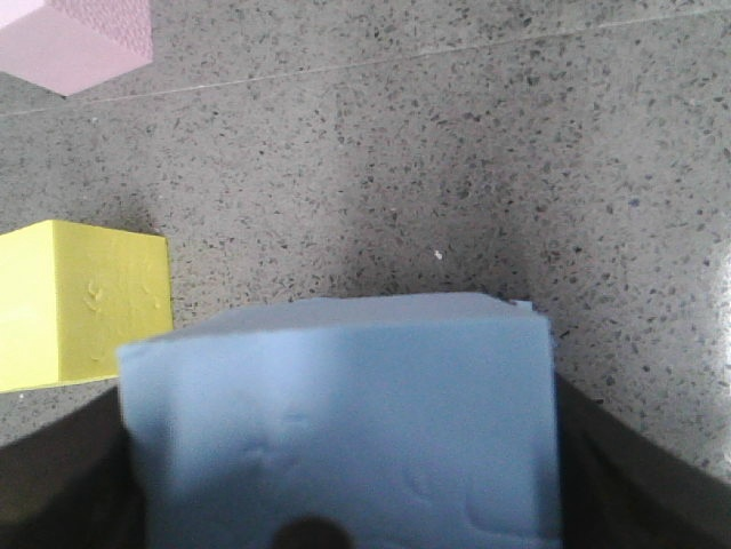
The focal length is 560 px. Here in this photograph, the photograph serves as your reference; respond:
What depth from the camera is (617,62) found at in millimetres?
192

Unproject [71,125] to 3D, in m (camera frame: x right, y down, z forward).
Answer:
(-0.158, -0.066, 0.303)

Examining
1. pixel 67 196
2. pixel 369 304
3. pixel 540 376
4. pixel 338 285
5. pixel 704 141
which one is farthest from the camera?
pixel 67 196

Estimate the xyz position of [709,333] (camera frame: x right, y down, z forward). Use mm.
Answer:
(105, 26, 173)

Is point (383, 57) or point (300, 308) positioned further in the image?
point (383, 57)

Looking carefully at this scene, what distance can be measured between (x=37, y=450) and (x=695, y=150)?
190 millimetres

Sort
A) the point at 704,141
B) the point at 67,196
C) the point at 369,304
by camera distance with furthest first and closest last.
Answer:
the point at 67,196
the point at 704,141
the point at 369,304

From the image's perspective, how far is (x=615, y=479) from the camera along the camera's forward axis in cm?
7.4

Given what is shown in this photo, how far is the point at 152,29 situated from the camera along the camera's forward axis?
28.5cm

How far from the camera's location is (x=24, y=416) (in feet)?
0.96

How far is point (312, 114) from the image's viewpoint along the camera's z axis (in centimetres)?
24.0

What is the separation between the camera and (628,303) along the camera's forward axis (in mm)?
182

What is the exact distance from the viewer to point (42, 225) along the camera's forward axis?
21.5 centimetres

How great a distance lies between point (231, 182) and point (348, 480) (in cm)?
19.9

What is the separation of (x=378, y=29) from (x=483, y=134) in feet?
0.21

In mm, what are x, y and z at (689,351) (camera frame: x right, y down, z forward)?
(100, 32, 174)

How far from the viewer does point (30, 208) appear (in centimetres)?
31.0

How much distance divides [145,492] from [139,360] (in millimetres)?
18

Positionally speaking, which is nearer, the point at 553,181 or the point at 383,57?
the point at 553,181

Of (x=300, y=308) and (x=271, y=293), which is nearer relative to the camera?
(x=300, y=308)

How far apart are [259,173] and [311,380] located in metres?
0.18

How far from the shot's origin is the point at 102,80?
29.4 centimetres
